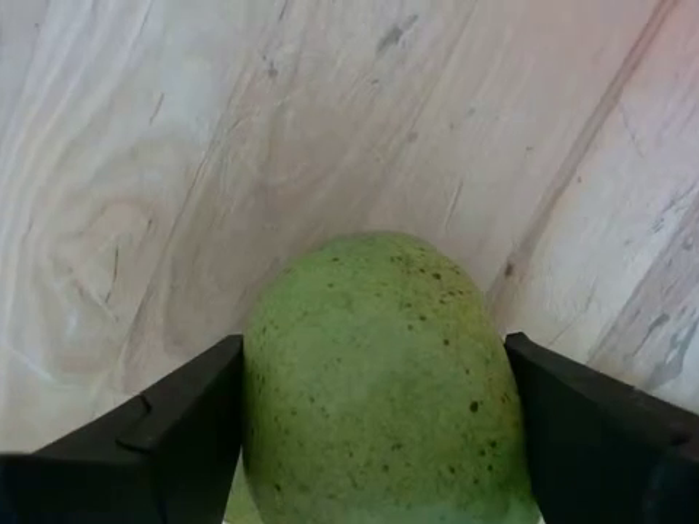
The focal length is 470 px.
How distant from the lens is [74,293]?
0.120m

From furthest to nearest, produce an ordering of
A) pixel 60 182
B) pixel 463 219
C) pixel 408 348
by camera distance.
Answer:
pixel 463 219 > pixel 60 182 > pixel 408 348

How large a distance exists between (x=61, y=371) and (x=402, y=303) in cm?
9.9

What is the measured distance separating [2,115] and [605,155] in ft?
0.515

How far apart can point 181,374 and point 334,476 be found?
1.25 inches

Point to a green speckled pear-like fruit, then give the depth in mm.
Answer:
(380, 382), 82 mm

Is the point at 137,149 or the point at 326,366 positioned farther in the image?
the point at 137,149

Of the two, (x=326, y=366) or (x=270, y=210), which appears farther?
(x=270, y=210)

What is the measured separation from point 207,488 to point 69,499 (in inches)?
1.48

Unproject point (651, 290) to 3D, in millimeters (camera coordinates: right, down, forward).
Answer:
(94, 9, 152)

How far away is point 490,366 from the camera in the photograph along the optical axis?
0.286ft

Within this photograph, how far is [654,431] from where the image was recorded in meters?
0.063

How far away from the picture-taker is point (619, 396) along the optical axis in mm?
74

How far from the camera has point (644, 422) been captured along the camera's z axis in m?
0.065

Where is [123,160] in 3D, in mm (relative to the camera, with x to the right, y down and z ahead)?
(-56, -25, 114)

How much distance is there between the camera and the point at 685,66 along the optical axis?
5.25 inches

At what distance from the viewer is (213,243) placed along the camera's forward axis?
0.123m

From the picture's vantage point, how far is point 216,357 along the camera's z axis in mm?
90
